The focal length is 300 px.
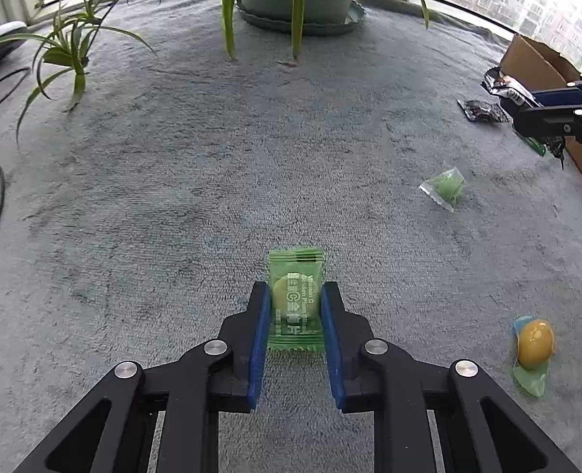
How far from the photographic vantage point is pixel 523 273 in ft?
0.493

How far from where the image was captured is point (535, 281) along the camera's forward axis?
14.8 centimetres

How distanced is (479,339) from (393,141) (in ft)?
0.455

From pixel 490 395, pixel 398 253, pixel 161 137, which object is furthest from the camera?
pixel 161 137

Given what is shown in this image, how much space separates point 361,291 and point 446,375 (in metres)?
0.074

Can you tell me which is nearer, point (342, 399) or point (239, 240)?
point (342, 399)

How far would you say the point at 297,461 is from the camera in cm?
10.2

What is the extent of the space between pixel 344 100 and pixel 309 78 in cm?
3.7

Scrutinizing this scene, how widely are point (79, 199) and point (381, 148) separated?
0.647 feet

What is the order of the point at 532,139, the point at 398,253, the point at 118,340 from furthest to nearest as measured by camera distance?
1. the point at 532,139
2. the point at 398,253
3. the point at 118,340

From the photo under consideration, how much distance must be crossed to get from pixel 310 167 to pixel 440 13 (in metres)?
0.419

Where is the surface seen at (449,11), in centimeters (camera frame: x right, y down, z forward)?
(26.8, -37.3, 33.9)

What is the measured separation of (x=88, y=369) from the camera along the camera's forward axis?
0.356 ft

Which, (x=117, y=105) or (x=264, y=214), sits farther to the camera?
(x=117, y=105)

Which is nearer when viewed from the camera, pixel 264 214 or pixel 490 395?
pixel 490 395

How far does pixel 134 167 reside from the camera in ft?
0.530

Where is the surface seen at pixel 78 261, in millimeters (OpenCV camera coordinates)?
(-116, 16, 132)

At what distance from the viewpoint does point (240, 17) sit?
0.859ft

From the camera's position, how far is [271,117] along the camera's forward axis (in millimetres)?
188

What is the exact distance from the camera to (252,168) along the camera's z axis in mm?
168

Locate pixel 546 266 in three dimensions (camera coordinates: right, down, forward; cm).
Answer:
(18.3, 2.6, 15.4)

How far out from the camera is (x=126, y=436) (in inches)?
1.84

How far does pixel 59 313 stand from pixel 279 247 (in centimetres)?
12.5
